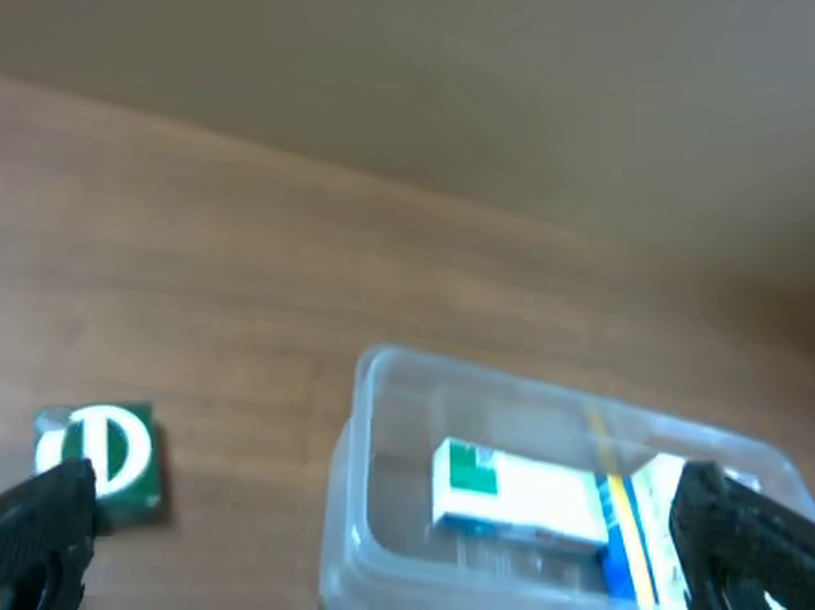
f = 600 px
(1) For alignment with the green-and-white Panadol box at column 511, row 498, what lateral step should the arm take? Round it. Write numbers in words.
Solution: Eight centimetres to the right
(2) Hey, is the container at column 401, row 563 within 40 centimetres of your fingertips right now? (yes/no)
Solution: Yes
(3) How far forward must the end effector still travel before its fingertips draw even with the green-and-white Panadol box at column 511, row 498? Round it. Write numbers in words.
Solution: Twenty-two centimetres
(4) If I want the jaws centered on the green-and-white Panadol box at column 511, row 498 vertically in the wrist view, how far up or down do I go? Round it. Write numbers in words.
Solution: Twenty-three centimetres down
